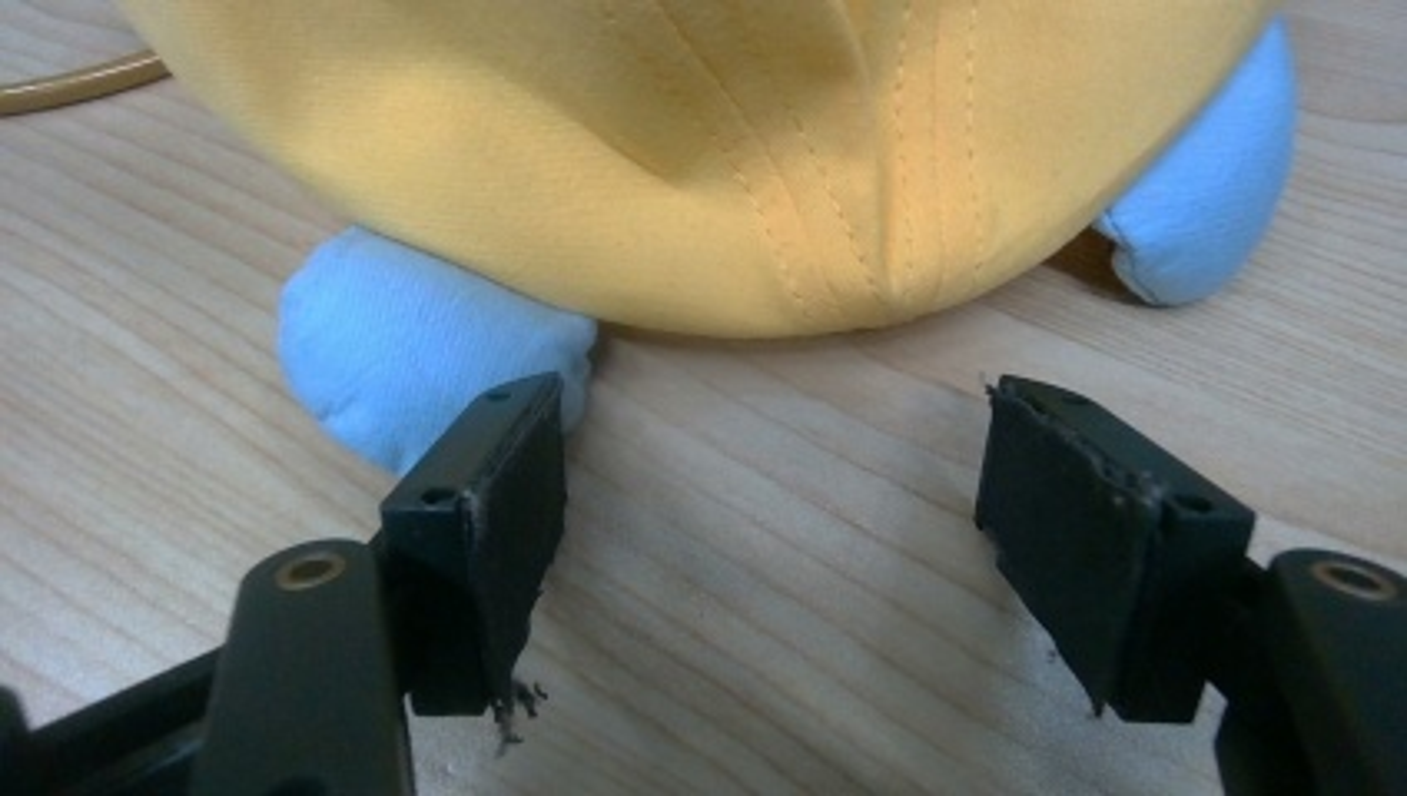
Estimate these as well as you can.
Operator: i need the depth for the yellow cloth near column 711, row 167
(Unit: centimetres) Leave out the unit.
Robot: 9.7
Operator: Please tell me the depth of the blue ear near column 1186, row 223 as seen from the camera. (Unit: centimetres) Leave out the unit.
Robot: 10.9
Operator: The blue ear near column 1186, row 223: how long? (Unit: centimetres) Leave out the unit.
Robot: 3.7
